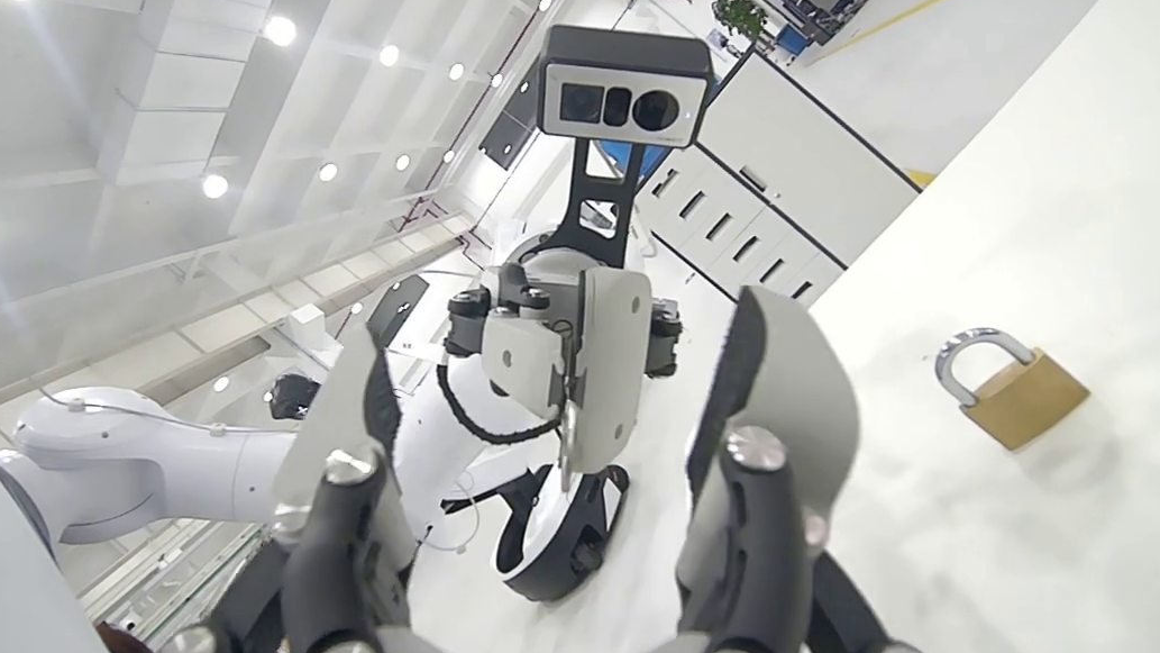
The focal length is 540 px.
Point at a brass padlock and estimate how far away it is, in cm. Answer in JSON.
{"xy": [1031, 396], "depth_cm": 23.6}
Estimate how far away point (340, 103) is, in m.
4.762
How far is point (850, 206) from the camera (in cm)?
196.6
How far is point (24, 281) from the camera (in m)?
3.404
